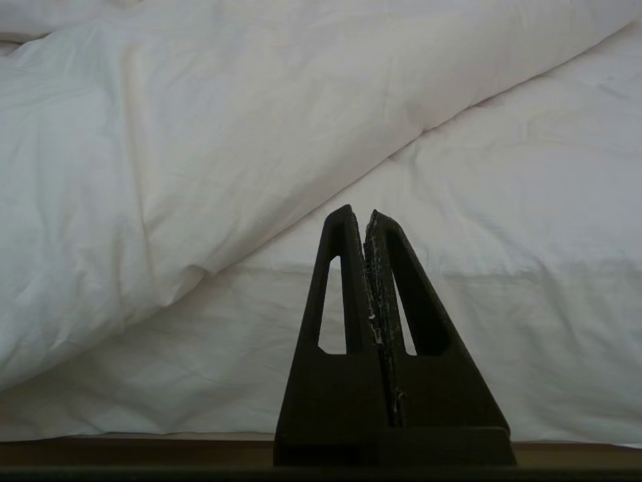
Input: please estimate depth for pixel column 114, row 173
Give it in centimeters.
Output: 31.4 cm
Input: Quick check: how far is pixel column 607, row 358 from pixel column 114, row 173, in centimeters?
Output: 42.5 cm
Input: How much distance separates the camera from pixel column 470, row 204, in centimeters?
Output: 37.1 cm
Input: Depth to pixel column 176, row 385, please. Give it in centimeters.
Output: 41.7 cm
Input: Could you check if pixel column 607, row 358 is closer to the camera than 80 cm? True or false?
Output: true
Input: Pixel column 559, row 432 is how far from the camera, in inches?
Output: 16.9 in
